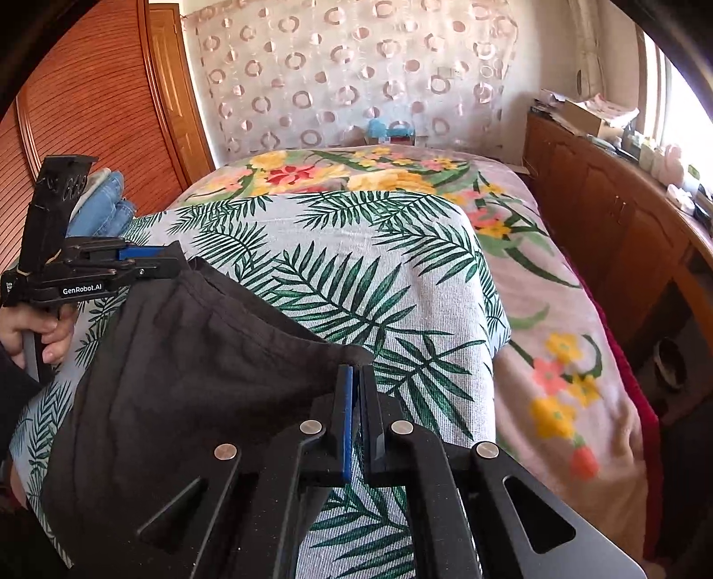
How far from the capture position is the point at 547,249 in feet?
1.892

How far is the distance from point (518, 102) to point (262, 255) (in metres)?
2.027

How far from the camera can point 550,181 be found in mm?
1223

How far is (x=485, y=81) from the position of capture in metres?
1.216

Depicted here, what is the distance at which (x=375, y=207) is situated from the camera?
0.286 m

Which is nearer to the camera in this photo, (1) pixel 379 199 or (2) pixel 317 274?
(2) pixel 317 274

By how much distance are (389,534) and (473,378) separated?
0.324 feet

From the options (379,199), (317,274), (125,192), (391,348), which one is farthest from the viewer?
(125,192)

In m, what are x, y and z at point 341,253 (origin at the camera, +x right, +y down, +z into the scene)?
(-0.011, -0.047, 0.239)

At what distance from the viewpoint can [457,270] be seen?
8.35 inches

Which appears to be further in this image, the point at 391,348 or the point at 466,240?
the point at 466,240

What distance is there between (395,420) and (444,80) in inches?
77.85

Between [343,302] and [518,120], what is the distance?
202.9 centimetres

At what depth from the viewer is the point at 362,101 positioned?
4.885 feet

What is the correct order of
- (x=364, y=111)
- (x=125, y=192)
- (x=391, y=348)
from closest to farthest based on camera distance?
(x=391, y=348)
(x=125, y=192)
(x=364, y=111)

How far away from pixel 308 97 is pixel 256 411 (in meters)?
2.002

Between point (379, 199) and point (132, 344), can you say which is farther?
point (379, 199)

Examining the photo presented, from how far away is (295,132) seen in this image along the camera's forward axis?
167.6 centimetres

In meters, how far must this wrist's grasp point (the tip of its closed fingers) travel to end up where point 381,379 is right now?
0.037

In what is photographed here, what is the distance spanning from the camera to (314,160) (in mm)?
1028

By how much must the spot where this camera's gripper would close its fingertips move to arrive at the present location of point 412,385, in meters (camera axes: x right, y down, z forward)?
(0.032, 0.008, 0.027)

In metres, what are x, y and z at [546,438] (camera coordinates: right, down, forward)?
(0.314, 0.213, 0.347)

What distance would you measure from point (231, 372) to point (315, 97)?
1.968 meters

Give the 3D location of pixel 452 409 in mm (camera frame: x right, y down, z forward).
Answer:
(54, 56, 144)

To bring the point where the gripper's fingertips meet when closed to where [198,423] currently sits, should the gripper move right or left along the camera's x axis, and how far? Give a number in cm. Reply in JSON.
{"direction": "left", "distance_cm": 8.2}

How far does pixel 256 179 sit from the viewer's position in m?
0.975

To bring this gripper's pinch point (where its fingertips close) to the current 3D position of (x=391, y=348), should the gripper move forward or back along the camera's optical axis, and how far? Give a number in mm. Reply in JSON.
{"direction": "forward", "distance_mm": 45}
